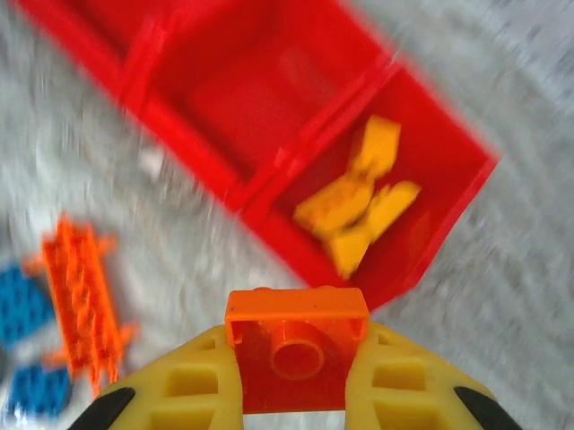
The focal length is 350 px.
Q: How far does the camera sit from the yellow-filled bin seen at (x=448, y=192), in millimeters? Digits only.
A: 288
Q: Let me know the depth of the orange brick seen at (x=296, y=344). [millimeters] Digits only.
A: 81
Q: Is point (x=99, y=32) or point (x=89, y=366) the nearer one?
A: point (x=89, y=366)
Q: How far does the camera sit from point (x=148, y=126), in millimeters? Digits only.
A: 263
